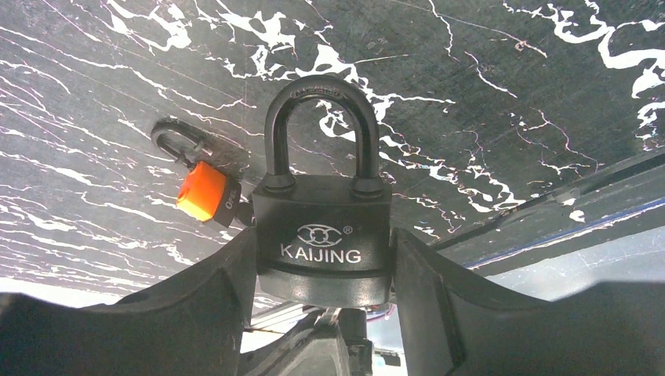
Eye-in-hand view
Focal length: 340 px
- With respect to the shackle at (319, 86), does the black padlock appear down or up in the frame?
A: down
B: up
- A: down
- The black padlock narrower than 3 inches?
A: Yes
B: No
- A: Yes
